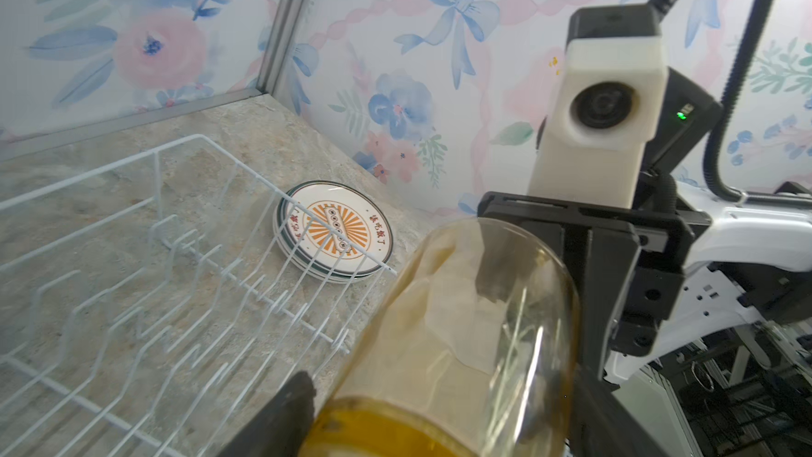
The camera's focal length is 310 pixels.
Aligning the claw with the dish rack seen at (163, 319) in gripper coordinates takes 27.5 cm to the left and 14.7 cm down.
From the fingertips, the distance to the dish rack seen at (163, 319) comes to 36.0 cm.
